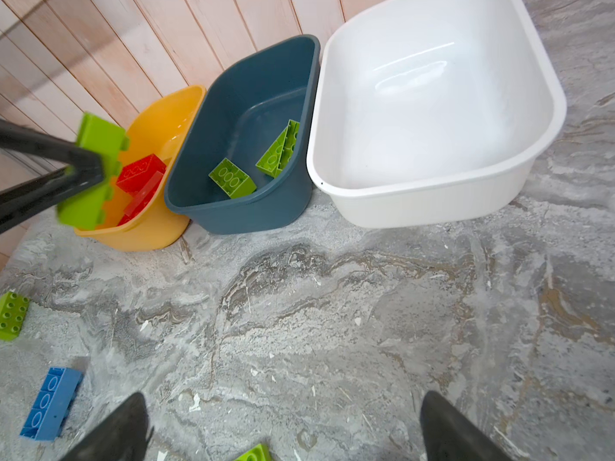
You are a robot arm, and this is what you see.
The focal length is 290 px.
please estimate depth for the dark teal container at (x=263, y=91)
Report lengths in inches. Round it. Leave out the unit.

17

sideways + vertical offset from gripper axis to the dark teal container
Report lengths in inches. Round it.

left 1, up 3

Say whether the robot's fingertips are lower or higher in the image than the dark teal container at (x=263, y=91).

lower

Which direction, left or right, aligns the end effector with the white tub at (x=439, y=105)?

right

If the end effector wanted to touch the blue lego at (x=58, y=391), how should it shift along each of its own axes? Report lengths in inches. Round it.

left 10, down 7, forward 6

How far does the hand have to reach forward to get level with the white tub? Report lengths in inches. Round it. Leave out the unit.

10

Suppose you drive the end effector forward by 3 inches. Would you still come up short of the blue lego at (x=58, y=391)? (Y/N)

Y

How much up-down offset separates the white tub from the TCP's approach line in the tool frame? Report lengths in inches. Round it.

up 3

